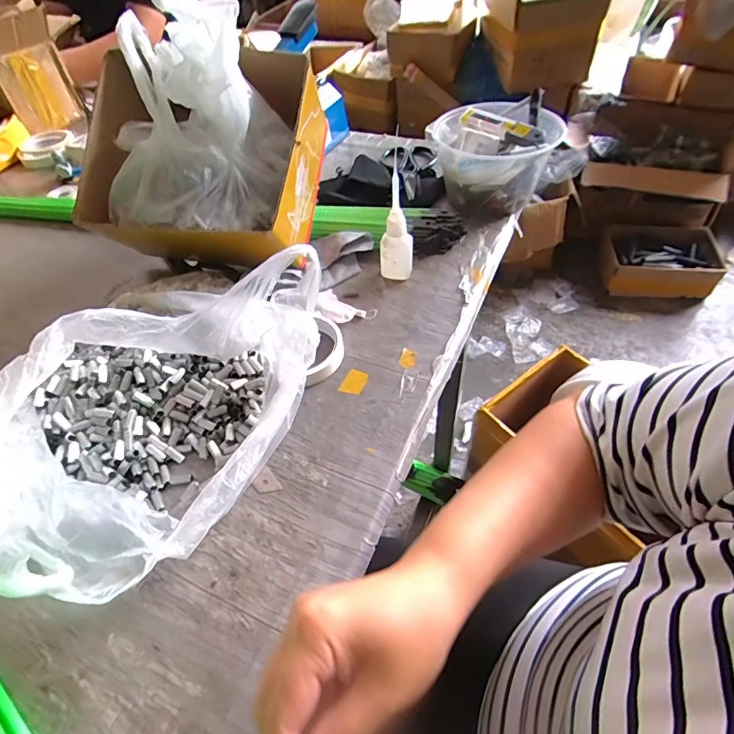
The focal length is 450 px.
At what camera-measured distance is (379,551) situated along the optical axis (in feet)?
1.846

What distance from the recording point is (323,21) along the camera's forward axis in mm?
1889

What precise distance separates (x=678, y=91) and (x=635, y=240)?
0.492 m

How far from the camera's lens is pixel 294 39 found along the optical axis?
62.9 centimetres

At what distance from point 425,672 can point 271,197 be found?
17.09 inches

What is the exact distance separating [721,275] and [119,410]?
1.545m

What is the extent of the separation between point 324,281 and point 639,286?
1167mm

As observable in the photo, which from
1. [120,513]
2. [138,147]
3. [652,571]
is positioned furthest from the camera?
[138,147]

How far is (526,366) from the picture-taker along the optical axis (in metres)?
1.306

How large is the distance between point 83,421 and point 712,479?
45.0cm

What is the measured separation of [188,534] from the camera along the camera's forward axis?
32.0 cm

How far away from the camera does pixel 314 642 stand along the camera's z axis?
0.203 m

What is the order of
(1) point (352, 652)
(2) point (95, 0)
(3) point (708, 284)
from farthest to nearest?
(3) point (708, 284) → (2) point (95, 0) → (1) point (352, 652)

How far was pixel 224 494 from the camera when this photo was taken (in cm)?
33.7

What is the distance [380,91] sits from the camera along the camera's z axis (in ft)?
5.403

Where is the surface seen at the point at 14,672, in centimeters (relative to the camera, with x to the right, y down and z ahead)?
(-23.7, 20.5, 30.3)

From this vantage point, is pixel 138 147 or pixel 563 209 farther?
pixel 563 209

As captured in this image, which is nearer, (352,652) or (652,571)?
(352,652)

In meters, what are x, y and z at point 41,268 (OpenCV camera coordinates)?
(-0.439, -0.132, 0.607)

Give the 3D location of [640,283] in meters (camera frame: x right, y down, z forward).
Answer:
(0.799, -0.243, 1.318)

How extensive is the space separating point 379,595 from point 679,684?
12.9cm

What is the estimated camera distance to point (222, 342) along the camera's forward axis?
1.368ft
